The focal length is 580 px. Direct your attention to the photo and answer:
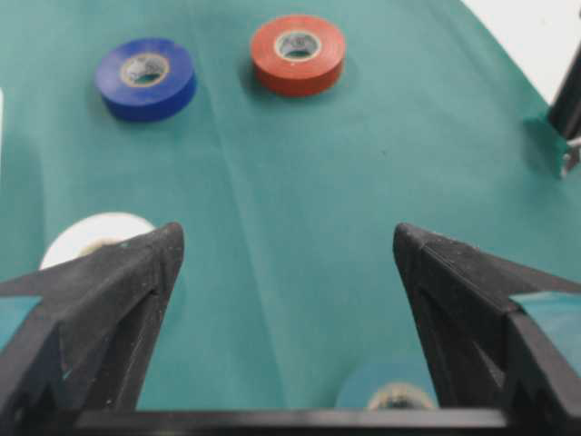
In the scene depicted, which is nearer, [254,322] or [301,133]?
[254,322]

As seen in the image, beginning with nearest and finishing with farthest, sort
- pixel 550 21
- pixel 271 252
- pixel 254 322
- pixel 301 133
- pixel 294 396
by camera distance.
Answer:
pixel 294 396 → pixel 254 322 → pixel 271 252 → pixel 301 133 → pixel 550 21

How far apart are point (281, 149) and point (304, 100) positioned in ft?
0.169

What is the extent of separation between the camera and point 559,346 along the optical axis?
89 millimetres

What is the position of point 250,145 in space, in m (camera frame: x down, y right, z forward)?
(-0.049, -0.023, 0.422)

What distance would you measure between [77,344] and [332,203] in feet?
0.997

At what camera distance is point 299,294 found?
1.165 ft

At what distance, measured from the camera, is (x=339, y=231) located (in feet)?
1.245

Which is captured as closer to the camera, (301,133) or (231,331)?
(231,331)

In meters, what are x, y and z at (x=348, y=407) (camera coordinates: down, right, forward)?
(0.101, 0.035, 0.301)

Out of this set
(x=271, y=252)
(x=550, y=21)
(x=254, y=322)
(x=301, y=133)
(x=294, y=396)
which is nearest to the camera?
(x=294, y=396)

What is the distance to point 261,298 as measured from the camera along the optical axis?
355 millimetres

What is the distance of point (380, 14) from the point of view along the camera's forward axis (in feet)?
1.643

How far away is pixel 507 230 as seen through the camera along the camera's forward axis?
376 mm

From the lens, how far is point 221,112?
1.448 feet

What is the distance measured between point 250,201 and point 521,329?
309 millimetres

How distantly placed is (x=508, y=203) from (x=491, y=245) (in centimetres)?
3.8

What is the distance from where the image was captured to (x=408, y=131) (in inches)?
16.77

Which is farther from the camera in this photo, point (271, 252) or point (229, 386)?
point (271, 252)

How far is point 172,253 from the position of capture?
0.502 ft

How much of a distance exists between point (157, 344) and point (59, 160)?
166 millimetres

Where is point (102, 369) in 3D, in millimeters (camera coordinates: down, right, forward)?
(35, -40, 129)

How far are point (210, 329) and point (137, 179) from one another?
127 millimetres
